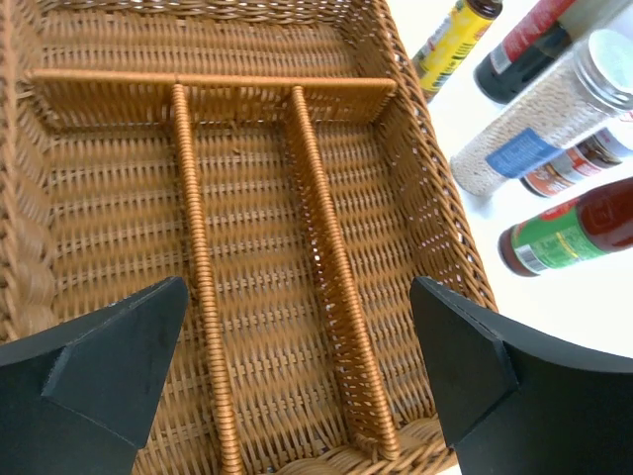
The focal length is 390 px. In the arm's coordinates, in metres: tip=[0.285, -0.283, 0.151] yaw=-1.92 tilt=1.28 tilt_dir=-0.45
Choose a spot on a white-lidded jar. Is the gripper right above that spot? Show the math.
White-lidded jar: pixel (586, 89)
Where the gripper would land: (243, 335)
Error right in the image ≈ 0.197 m
Error up in the image ≈ 0.151 m
Image right, in the arm's axes = (cos(yaw), sin(yaw)) = (cos(-1.92), sin(-1.92)) = (-0.342, -0.940)
Image up, in the arm's axes = (-sin(yaw), cos(yaw)) = (0.940, -0.342)
Move = error right × image right + error up × image up = 0.197 × (-0.342, -0.940) + 0.151 × (0.940, -0.342) = (0.075, -0.237) m
Target = tip + move = (0.285, -0.283) + (0.075, -0.237) = (0.360, -0.520) m
Distance to move = √(0.075² + (-0.237)²) = 0.249 m
Lined up (within 0.02 m)? 0.249 ≥ 0.02, so no
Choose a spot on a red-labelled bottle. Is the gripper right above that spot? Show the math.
Red-labelled bottle: pixel (589, 227)
Where the gripper would land: (243, 335)
Error right in the image ≈ 0.243 m
Error up in the image ≈ 0.079 m
Image right, in the arm's axes = (cos(yaw), sin(yaw)) = (cos(-1.92), sin(-1.92)) = (-0.342, -0.940)
Image up, in the arm's axes = (-sin(yaw), cos(yaw)) = (0.940, -0.342)
Move = error right × image right + error up × image up = 0.243 × (-0.342, -0.940) + 0.079 × (0.940, -0.342) = (-0.009, -0.255) m
Target = tip + move = (0.285, -0.283) + (-0.009, -0.255) = (0.276, -0.538) m
Distance to move = √((-0.009)² + (-0.255)²) = 0.255 m
Lined up (within 0.02 m)? 0.255 ≥ 0.02, so no
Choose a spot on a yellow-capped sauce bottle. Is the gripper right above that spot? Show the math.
Yellow-capped sauce bottle: pixel (447, 48)
Where the gripper would land: (243, 335)
Error right in the image ≈ 0.153 m
Error up in the image ≈ 0.246 m
Image right, in the arm's axes = (cos(yaw), sin(yaw)) = (cos(-1.92), sin(-1.92)) = (-0.342, -0.940)
Image up, in the arm's axes = (-sin(yaw), cos(yaw)) = (0.940, -0.342)
Move = error right × image right + error up × image up = 0.153 × (-0.342, -0.940) + 0.246 × (0.940, -0.342) = (0.179, -0.228) m
Target = tip + move = (0.285, -0.283) + (0.179, -0.228) = (0.464, -0.511) m
Distance to move = √(0.179² + (-0.228)²) = 0.290 m
Lined up (within 0.02 m)? 0.290 ≥ 0.02, so no
